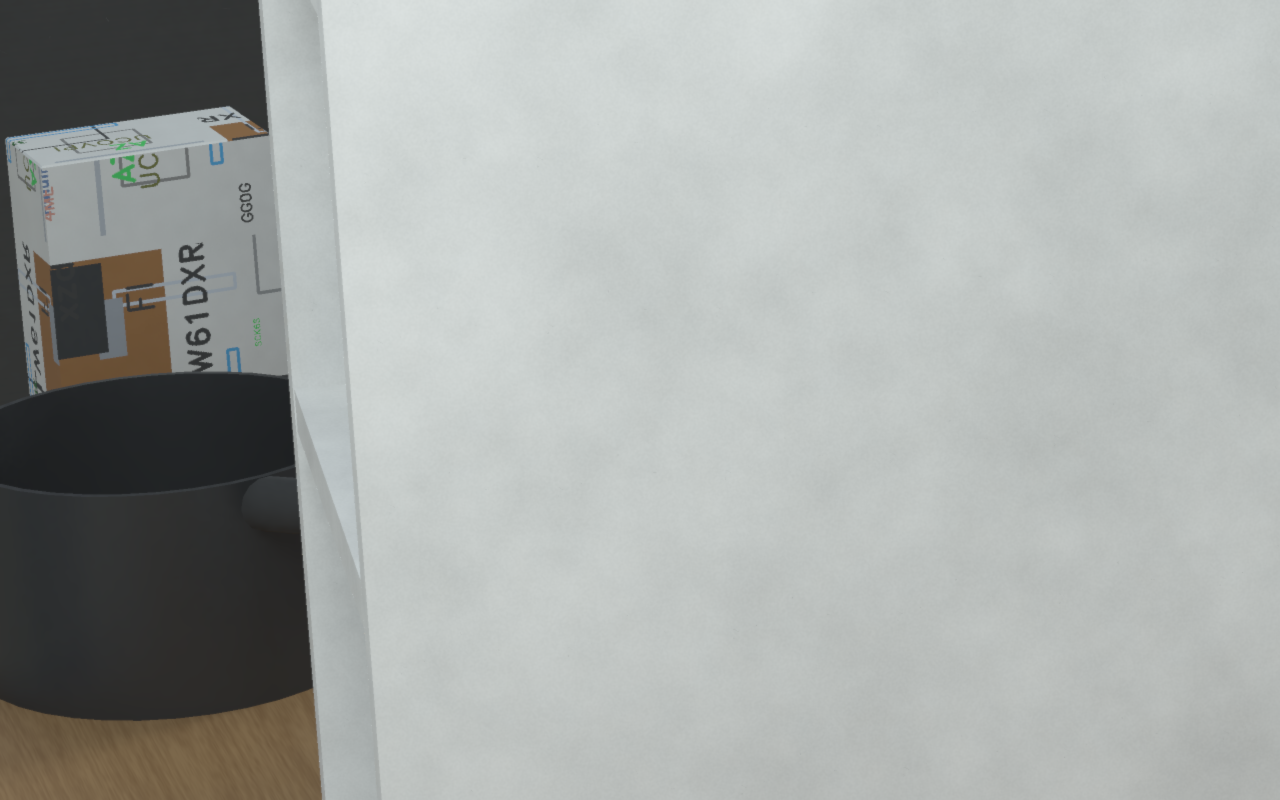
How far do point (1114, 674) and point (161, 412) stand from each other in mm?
686

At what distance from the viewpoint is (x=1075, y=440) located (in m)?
1.434

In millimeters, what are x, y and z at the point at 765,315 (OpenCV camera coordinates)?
(37, -25, 1407)

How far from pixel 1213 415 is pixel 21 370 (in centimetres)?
125.9

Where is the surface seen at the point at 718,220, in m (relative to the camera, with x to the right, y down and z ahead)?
(0.023, -0.052, 1.396)

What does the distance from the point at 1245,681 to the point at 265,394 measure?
0.668 meters

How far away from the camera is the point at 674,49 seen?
4.527 feet

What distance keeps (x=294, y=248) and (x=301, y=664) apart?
0.352 metres

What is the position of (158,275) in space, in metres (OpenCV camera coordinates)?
(-0.212, -0.055, 2.110)

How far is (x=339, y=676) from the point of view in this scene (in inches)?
65.33

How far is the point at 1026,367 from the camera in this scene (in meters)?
1.425

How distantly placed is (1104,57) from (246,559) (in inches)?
23.62

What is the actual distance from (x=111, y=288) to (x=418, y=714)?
2.343ft

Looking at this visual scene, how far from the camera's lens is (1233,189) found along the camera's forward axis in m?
1.420

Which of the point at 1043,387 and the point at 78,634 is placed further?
the point at 78,634

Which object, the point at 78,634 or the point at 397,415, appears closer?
the point at 397,415

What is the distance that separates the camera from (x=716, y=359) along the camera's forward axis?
1408 millimetres

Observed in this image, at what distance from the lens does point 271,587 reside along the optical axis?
1.909m

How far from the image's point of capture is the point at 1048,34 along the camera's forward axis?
1397 millimetres

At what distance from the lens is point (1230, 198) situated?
142.1 centimetres
